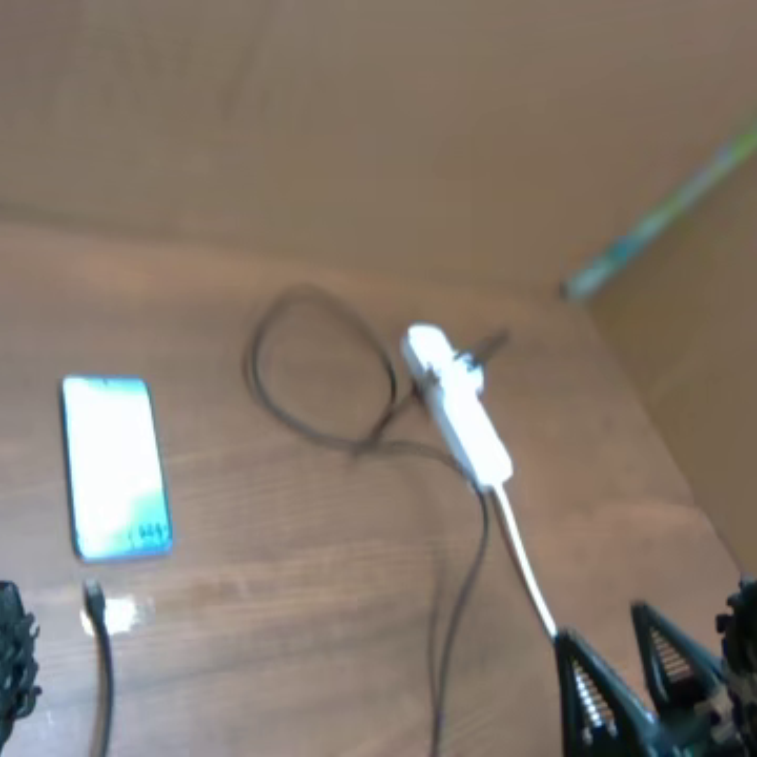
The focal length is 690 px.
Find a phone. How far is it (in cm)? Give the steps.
Location: (116, 482)
Opposite edges: (69, 470), (161, 461)
Size in the image = √((161 - 69)² + (470 - 461)²) = 92 px
Physical size ≈ 7.3 cm
Depth = focal length × physical size / size in the image = 690 × 7.3 / 92 = 54.8 cm
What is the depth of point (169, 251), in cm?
74.2
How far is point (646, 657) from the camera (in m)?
0.534
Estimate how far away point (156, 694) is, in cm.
49.0
